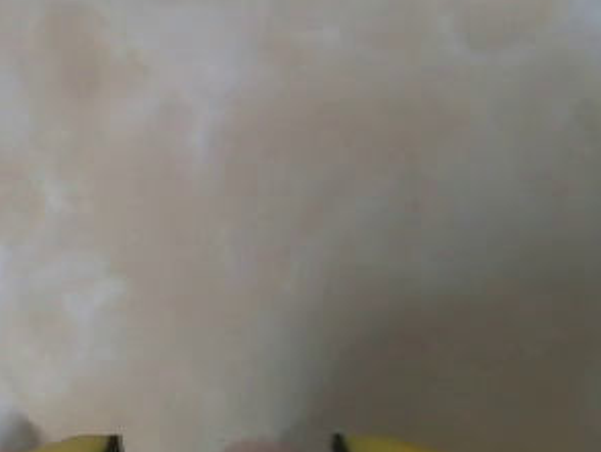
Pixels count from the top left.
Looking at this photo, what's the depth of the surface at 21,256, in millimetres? 140
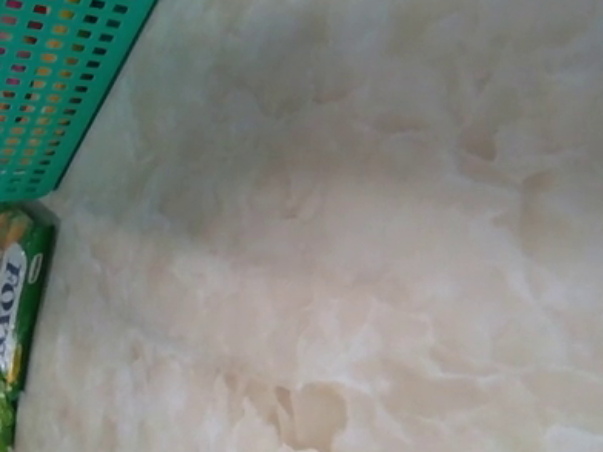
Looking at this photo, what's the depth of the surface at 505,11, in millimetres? 171
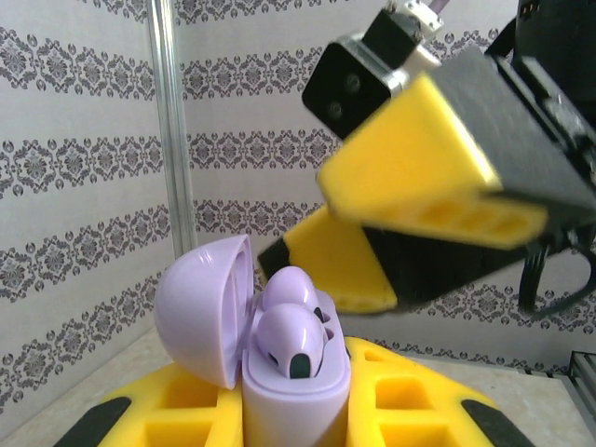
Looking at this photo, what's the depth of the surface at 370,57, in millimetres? 167
